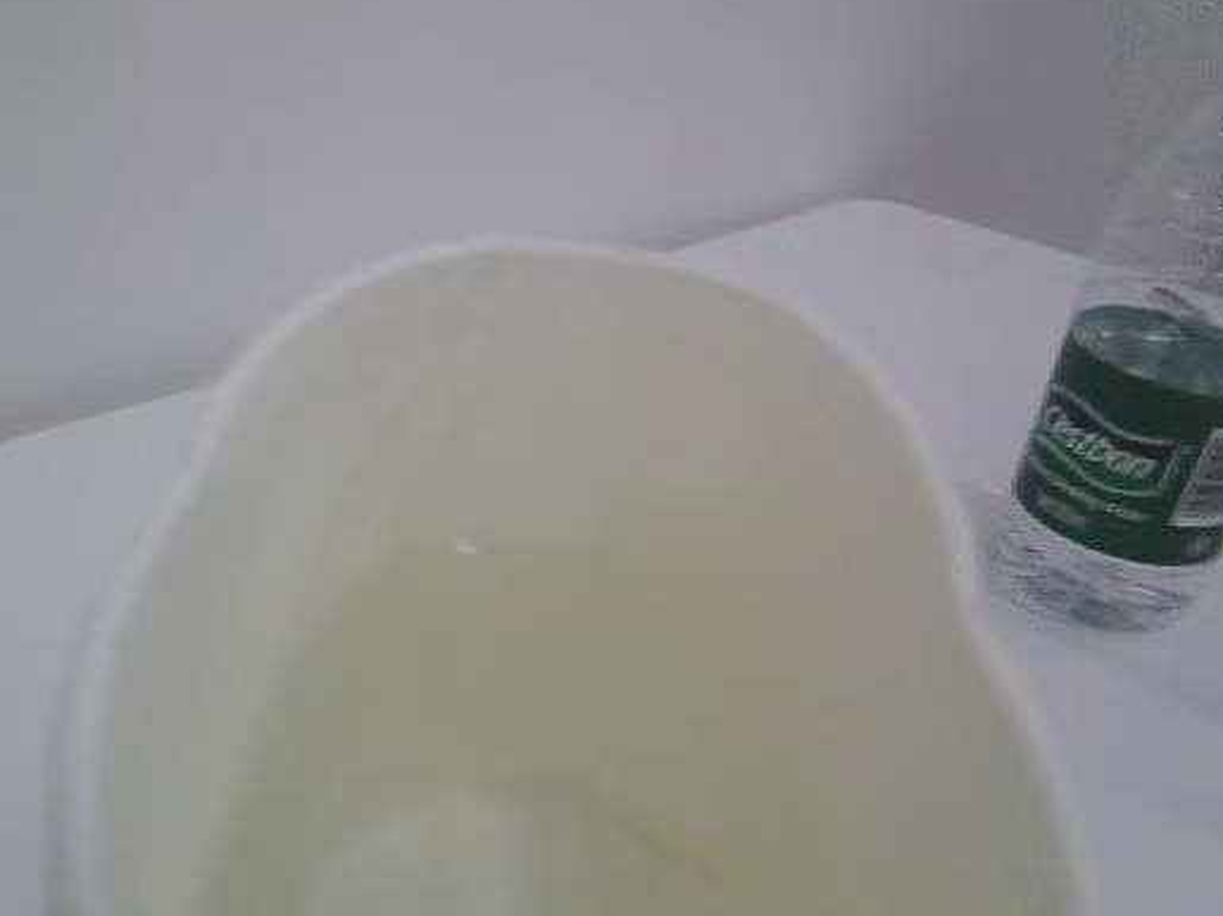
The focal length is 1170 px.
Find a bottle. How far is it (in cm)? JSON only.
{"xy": [1117, 519], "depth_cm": 32.1}
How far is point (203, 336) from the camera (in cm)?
43.8
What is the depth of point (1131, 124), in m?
0.739
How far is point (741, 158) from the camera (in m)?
0.610
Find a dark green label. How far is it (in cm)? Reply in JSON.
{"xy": [1138, 465], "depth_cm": 31.3}
